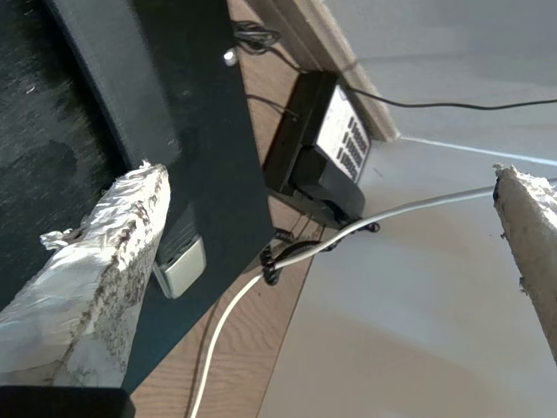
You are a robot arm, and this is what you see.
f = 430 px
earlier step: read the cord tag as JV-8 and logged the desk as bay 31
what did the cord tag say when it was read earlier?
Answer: JV-8
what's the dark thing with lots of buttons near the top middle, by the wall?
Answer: a desk phone
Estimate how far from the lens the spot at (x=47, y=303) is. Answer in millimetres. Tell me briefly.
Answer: Depth: 77 mm.
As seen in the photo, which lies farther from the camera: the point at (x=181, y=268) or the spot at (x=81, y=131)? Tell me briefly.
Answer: The point at (x=181, y=268).
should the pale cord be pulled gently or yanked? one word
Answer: gently
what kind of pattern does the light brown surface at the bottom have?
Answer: wood grain
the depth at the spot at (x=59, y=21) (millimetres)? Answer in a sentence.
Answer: The camera is 140 mm from the spot at (x=59, y=21).
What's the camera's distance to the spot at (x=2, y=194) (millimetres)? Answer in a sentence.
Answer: It's roughly 152 mm from the lens.
